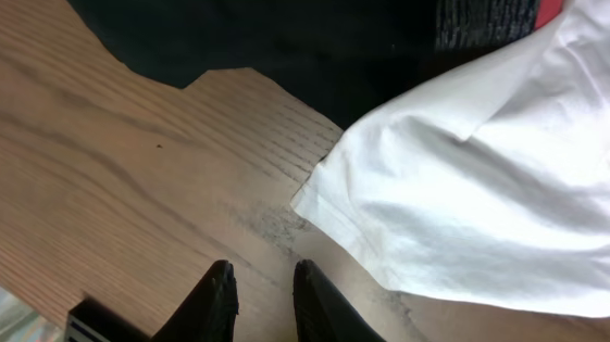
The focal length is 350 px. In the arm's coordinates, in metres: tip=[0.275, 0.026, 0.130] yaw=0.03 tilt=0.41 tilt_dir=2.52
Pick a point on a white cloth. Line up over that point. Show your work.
White cloth: pixel (456, 190)
Spot straight below the gripper: (333, 168)
Gap right in the image ≈ 0.066 m
Gap up in the image ≈ -0.004 m
Image right, in the arm's axes = (cos(yaw), sin(yaw)) = (cos(0.03), sin(0.03)) = (1.000, 0.030)
Image up, in the arm's axes = (-sin(yaw), cos(yaw)) = (-0.030, 1.000)
Move = gap right · image right + gap up · image up = 0.066 · (1.000, 0.030) + (-0.004) · (-0.030, 1.000) = (0.066, -0.002) m
Goal = tip + move = (0.275, 0.026) + (0.066, -0.002) = (0.341, 0.024) m
Distance to move = √(0.066² + (-0.002)²) = 0.066 m
Lined up already (within 0.02 m)? 0.066 ≥ 0.02, so no
